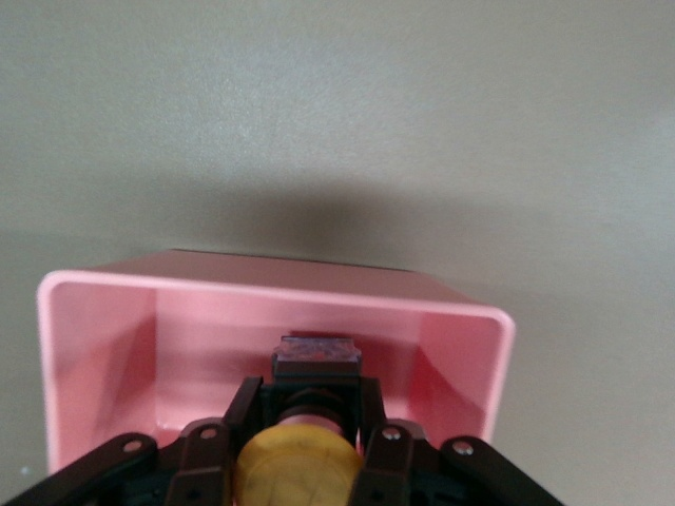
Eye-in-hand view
- How far into the scene is the point at pixel <297, 463>, counting from the camera? No need to be exact.
- 11 centimeters.
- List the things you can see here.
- Pink bin, black gripper, round yellow object, grey surface
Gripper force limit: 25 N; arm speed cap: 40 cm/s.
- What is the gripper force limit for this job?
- 25 N
- How far is the pink bin at pixel <104, 315> from me, looking through this camera? No need to be exact.
- 15 centimeters.
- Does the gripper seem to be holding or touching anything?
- Possibly a round yellow object
- depth from camera for the surface at <147, 156>
No need to be exact.
- 18 centimeters.
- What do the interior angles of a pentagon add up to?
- The interior angles of a pentagon add up to 540 degrees.
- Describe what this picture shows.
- A black robot gripper with a round yellow part in front of it is positioned over an open pink bin on a plain grey surface.
